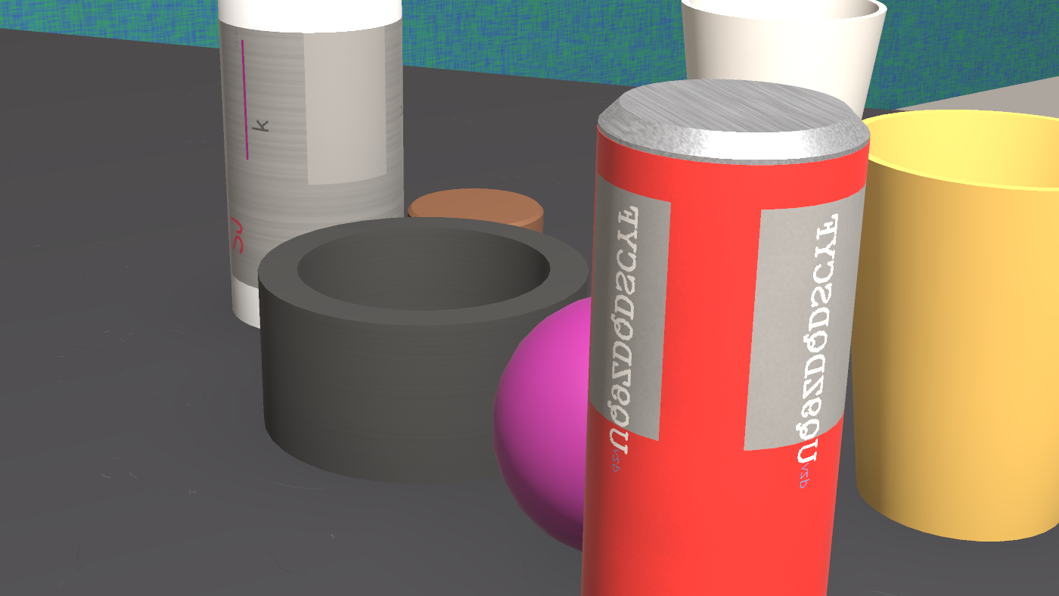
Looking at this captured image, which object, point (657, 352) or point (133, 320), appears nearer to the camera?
point (657, 352)

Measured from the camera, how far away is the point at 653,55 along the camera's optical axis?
4.28 m

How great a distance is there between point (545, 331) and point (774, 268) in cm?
11.0

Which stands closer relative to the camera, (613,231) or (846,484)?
(613,231)

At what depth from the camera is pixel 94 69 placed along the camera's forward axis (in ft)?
3.11

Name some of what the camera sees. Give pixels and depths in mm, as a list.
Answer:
- cup [959, 324]: 397 mm

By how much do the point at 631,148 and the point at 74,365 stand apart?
0.944ft

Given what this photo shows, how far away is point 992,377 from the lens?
1.315ft

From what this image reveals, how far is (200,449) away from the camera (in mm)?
467

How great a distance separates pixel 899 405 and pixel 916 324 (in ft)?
0.08

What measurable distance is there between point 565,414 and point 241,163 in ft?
0.68

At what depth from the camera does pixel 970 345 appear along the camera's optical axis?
39.8 centimetres

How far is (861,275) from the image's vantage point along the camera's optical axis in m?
0.42

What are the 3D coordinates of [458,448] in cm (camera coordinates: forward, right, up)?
(44.6, -2.0, -4.2)

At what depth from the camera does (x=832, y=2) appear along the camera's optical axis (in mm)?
674

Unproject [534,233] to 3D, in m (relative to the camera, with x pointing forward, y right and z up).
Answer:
(0.510, 0.002, 0.021)

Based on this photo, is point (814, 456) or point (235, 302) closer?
point (814, 456)

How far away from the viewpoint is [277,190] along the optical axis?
21.12 inches
